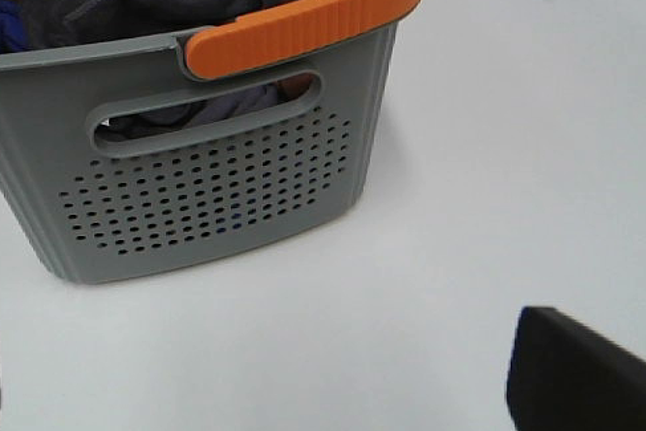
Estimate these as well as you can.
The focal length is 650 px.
fingertip-to-basket at (216, 187) distance (mm)	257
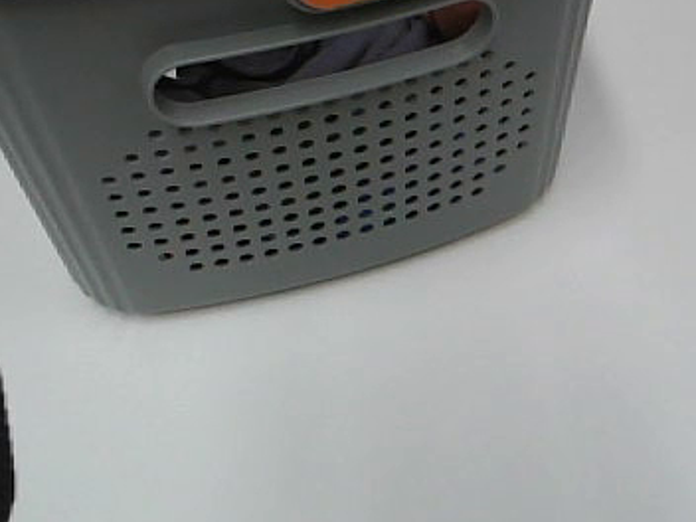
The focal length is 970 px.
fingertip-to-grey perforated basket at (339, 200) distance (mm)	271
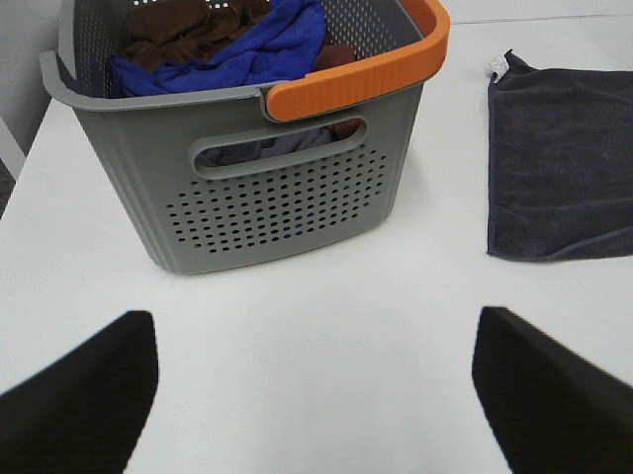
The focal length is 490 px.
fingertip-to-grey basket at (276, 188) distance (mm)	242
